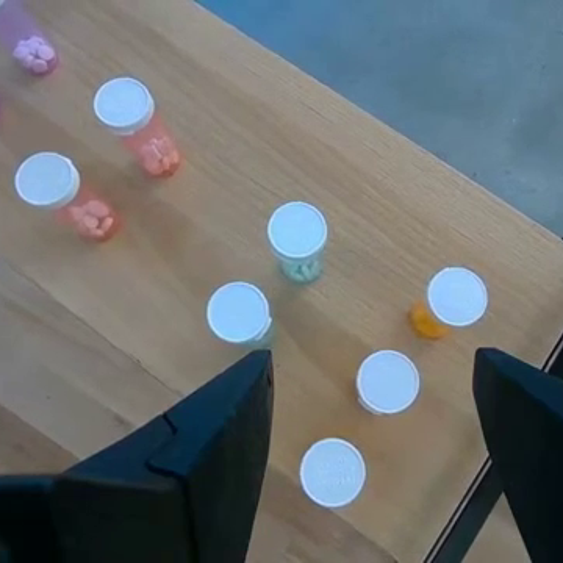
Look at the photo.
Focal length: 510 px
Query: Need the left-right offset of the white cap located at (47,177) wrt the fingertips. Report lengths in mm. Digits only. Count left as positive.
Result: 140
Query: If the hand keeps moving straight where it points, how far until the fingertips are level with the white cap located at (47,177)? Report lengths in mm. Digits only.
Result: 134
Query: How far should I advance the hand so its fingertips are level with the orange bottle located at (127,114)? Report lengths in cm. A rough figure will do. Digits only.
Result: 15
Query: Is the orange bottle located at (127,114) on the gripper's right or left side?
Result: left
